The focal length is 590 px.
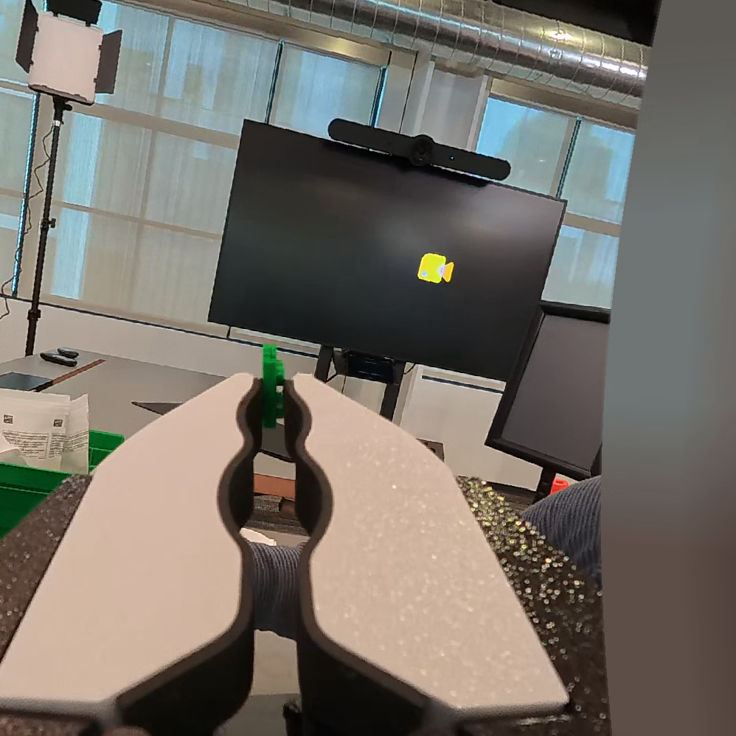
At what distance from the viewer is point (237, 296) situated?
2927 mm

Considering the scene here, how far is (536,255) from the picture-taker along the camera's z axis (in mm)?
3314

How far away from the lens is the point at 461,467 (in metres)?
4.73

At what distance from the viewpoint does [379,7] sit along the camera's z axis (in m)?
3.55

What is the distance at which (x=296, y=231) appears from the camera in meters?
2.98

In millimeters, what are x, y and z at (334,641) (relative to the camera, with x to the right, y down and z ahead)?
(-4, 33, 68)

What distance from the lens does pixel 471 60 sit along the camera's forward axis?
383.9 cm

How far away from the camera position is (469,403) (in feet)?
15.70

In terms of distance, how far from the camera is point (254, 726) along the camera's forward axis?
1.541ft

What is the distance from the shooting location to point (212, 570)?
74mm
